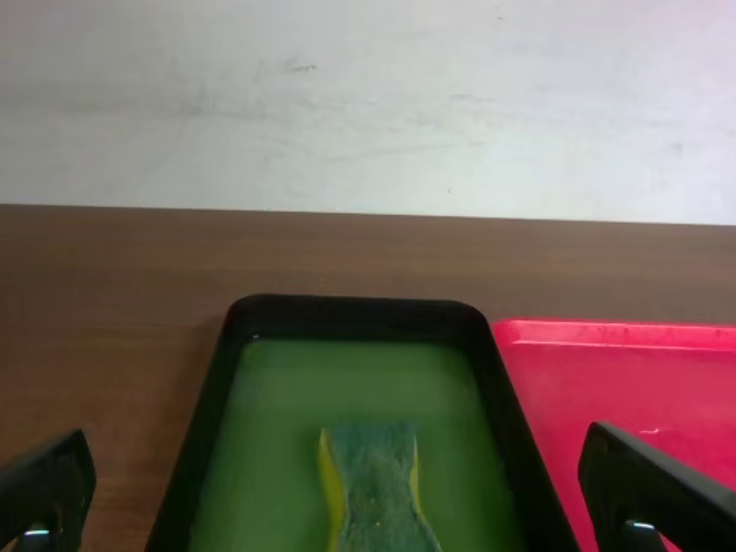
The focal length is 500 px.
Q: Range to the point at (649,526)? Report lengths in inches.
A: 3.0
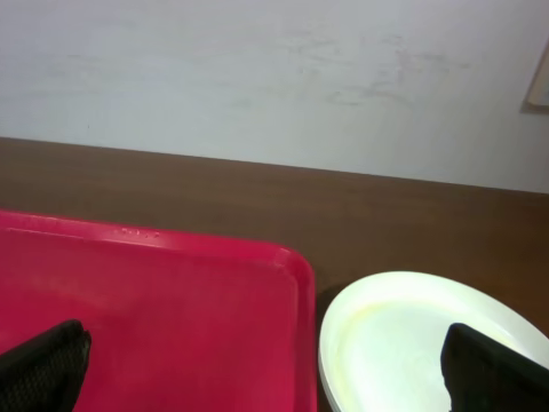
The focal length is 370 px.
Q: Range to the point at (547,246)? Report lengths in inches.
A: 18.9
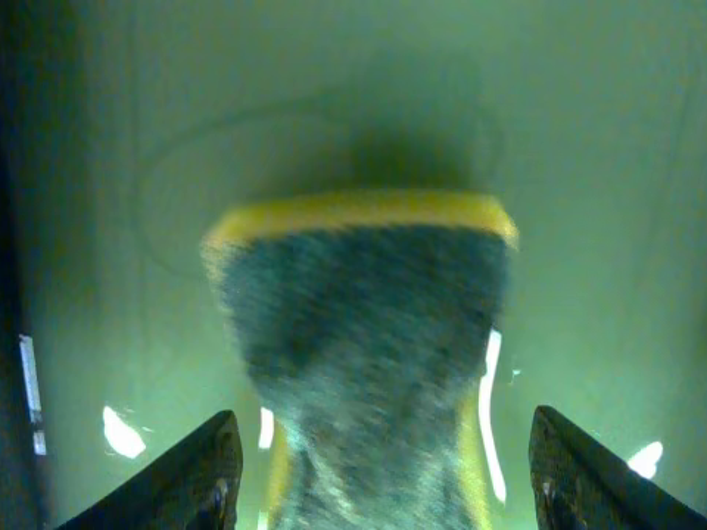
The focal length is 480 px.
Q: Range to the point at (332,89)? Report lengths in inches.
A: 3.9
